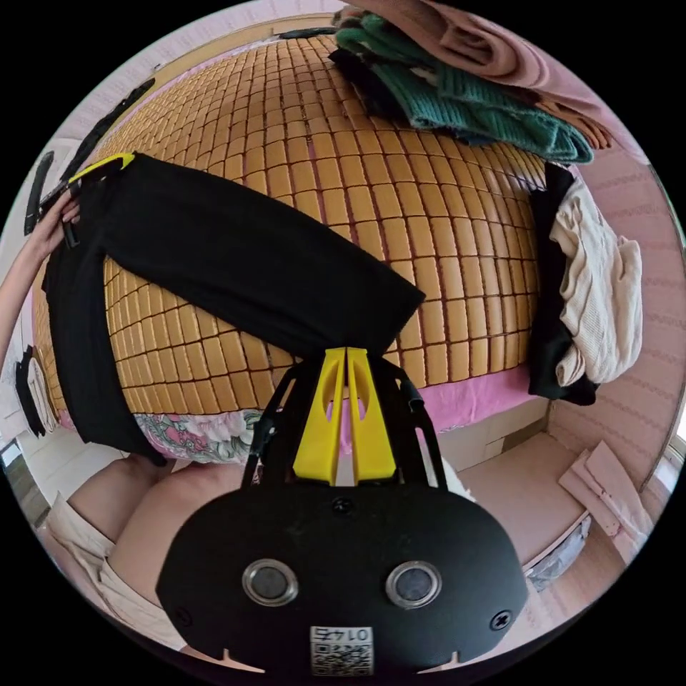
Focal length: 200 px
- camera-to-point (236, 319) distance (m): 0.181
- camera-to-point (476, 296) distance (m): 0.179
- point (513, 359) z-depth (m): 0.190
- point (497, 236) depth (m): 0.167
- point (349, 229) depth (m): 0.171
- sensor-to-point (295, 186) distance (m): 0.161
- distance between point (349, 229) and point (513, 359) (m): 0.236
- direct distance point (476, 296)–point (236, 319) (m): 0.247
